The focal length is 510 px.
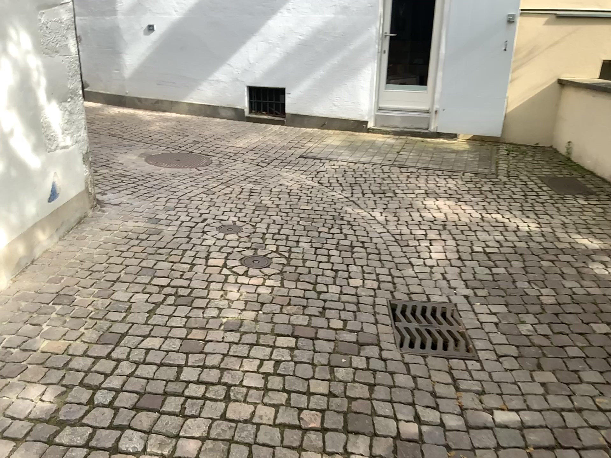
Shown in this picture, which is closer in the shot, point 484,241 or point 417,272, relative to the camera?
point 417,272

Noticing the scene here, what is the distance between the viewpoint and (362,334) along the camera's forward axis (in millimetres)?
2625

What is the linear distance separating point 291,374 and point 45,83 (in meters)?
2.38

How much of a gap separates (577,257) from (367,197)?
184cm

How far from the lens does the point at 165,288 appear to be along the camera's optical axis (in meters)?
2.94

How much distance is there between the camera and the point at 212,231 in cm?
380

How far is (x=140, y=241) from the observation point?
11.7 ft

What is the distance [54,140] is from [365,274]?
220 cm

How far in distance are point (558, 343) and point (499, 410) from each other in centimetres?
70

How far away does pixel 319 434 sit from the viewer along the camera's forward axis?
194cm

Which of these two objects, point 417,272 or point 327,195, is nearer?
point 417,272

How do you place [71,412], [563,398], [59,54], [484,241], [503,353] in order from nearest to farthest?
1. [71,412]
2. [563,398]
3. [503,353]
4. [59,54]
5. [484,241]

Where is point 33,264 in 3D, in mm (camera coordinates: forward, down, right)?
(3090, 216, -1622)

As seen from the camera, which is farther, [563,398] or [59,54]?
[59,54]

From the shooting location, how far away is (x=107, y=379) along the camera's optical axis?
216 cm

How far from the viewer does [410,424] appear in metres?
2.02

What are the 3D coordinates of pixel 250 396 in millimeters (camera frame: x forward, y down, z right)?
(2121, 696, -208)

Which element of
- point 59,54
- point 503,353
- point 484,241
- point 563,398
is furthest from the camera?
point 484,241

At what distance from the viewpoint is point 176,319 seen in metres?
2.64

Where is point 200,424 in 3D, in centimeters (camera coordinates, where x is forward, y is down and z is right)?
(195, 75, -38)

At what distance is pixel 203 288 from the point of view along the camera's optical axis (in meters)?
2.97

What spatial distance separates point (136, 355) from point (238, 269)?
3.37ft

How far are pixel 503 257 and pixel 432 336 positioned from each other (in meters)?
1.21
